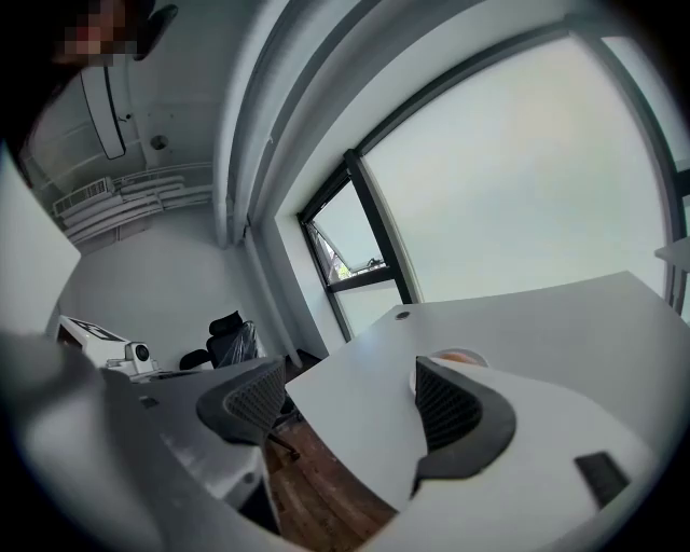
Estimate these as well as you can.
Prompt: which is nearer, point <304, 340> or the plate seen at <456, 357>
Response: The plate seen at <456, 357>

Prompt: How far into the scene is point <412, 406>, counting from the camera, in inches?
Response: 8.9 inches

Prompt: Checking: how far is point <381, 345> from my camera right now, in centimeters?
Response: 47.4 centimeters

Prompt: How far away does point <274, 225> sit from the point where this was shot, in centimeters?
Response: 154.2 centimeters

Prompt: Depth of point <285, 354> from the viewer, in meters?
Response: 2.141 meters

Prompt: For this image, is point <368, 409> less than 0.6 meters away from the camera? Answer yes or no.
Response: Yes

